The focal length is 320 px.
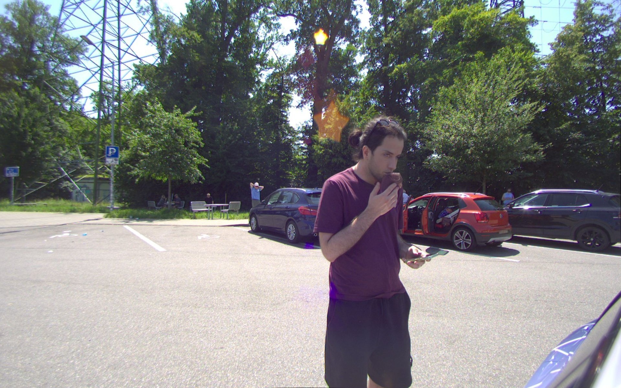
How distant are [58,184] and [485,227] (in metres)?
53.9

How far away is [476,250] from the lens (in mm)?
8196

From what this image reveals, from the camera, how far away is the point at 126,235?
1049 centimetres

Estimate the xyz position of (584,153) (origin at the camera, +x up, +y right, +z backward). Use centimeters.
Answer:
(223, 1754, -2027)

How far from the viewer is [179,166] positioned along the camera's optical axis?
18.1 m

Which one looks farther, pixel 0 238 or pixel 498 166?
pixel 498 166

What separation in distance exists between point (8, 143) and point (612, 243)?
3846 cm

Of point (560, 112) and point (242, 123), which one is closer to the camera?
point (560, 112)

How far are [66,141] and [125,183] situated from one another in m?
35.2

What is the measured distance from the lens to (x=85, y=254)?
723cm

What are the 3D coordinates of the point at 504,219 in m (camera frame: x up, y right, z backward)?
(-0.72, 5.08, -8.24)

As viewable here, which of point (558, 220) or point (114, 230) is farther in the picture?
point (114, 230)

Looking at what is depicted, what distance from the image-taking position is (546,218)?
9.23 m

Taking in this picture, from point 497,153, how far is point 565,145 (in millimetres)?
7595

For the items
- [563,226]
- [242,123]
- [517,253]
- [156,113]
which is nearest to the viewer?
[517,253]

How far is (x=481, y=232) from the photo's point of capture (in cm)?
793

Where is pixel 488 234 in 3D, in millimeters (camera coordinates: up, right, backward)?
(-1055, 4471, -7884)

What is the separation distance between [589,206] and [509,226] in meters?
2.36

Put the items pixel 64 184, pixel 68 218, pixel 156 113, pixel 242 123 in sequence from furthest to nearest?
pixel 64 184 > pixel 242 123 > pixel 156 113 > pixel 68 218

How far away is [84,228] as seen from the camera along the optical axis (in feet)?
40.3

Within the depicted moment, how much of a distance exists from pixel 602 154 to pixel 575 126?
2145 mm

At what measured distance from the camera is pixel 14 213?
727 inches

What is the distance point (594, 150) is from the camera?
19421mm
